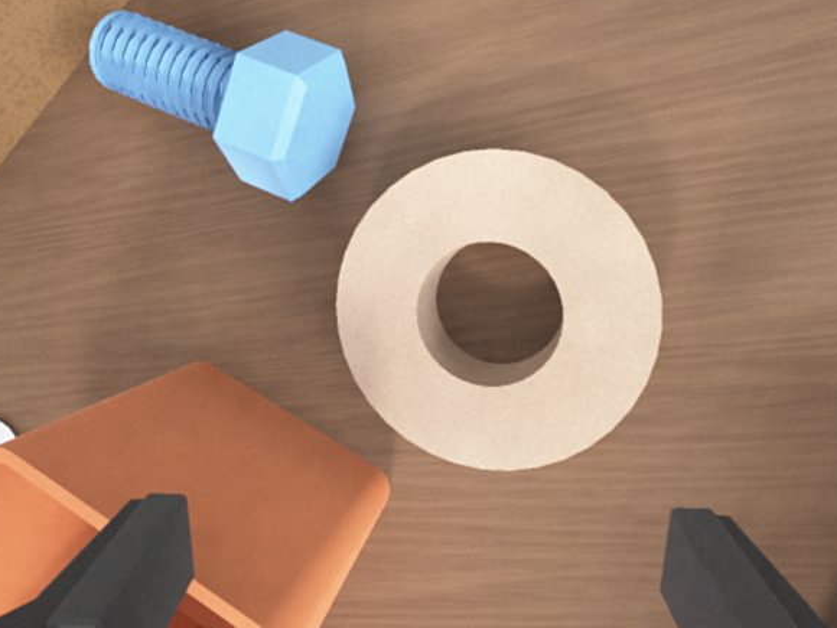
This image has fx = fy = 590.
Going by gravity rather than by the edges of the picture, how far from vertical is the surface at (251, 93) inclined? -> 90 deg
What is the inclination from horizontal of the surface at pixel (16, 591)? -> 90 deg
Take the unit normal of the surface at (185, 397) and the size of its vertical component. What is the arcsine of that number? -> 0 deg
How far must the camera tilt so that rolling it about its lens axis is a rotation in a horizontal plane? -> 18 deg
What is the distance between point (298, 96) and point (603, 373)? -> 9 cm
